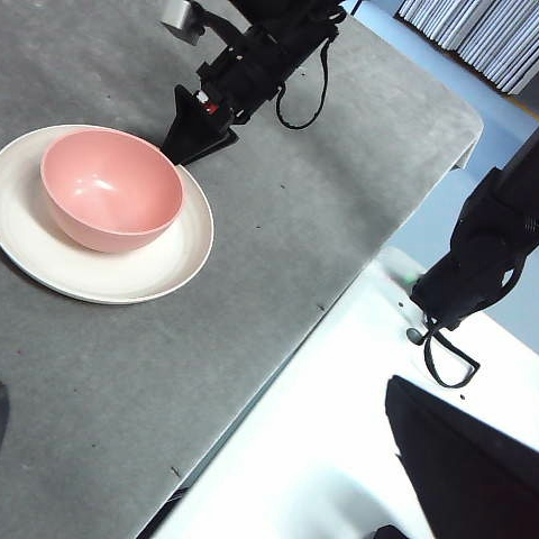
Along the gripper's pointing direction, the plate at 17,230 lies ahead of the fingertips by 30.2 cm.
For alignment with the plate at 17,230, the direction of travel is left.
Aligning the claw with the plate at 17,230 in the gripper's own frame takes 15.1 cm left and 4.6 cm down.
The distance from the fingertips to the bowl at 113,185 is 38.6 cm.
